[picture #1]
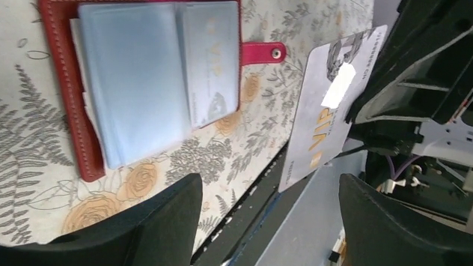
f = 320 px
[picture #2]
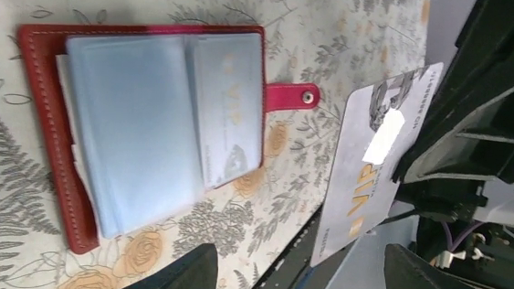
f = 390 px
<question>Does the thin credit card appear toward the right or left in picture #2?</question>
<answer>right</answer>
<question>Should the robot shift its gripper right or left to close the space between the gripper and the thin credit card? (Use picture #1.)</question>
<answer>right</answer>
